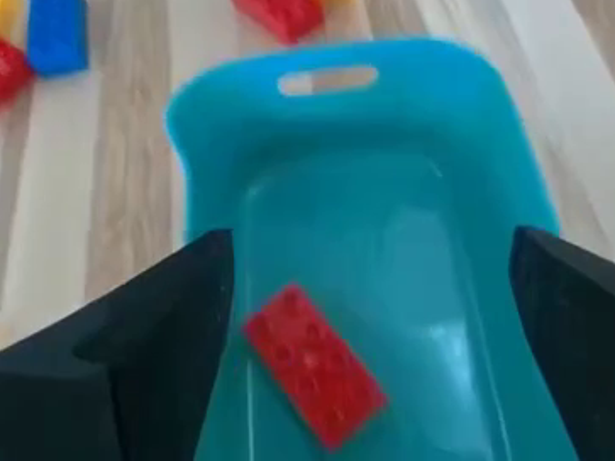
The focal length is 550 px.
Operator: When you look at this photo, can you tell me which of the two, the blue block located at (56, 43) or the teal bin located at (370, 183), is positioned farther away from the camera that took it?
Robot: blue block
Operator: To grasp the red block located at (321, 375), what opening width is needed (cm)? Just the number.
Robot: 3.2
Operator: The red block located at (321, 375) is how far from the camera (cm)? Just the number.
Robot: 23.2
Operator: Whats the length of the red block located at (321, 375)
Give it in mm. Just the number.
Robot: 65
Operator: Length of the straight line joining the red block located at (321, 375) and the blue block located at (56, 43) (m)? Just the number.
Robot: 0.259
